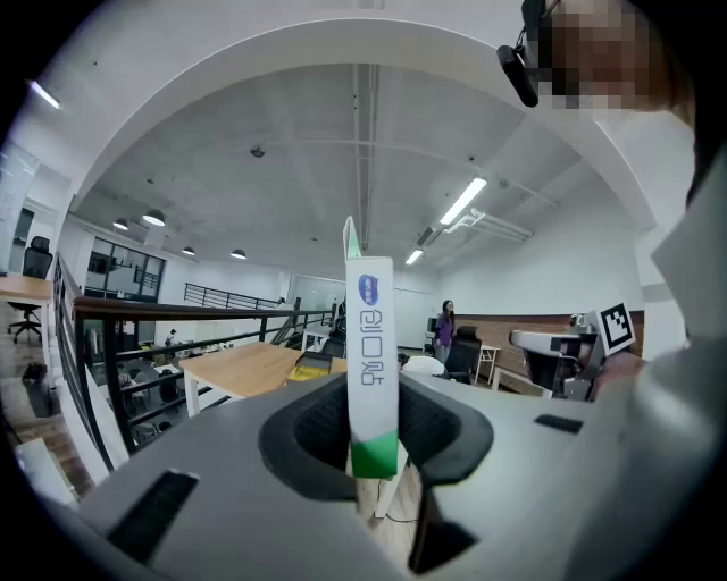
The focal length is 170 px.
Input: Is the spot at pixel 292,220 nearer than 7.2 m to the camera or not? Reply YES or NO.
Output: YES
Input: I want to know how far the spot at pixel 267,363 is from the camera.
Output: 960 mm
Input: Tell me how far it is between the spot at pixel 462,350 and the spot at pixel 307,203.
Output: 4354 mm
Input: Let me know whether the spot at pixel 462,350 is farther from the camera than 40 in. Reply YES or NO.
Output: YES
